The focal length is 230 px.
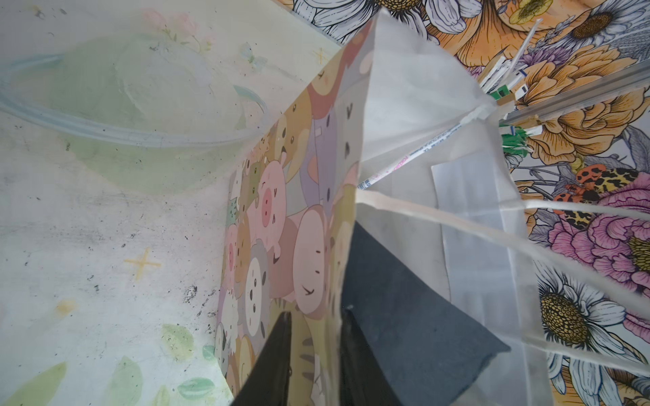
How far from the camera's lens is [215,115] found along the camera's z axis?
1.009 feet

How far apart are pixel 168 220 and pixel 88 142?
10.5 cm

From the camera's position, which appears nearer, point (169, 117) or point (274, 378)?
point (274, 378)

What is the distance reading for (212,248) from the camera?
276 mm

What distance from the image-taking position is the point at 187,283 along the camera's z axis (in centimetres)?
25.7

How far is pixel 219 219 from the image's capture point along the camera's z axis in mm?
286

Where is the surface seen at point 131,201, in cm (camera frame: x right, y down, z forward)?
(-19.9, 0.5, 24.3)

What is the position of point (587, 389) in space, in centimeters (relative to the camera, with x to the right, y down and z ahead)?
(61.5, 41.3, 52.0)

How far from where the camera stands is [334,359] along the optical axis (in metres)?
0.076

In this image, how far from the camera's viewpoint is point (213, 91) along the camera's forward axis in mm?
312

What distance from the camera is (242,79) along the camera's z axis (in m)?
0.339

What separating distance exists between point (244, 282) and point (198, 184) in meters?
0.157

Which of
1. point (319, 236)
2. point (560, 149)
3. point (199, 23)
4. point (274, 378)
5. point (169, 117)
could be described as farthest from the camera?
point (560, 149)

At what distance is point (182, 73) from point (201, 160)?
4.38 inches

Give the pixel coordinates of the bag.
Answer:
(422, 87)

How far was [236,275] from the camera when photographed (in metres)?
0.204

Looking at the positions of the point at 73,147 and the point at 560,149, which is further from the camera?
the point at 560,149

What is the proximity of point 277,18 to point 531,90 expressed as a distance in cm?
67.7
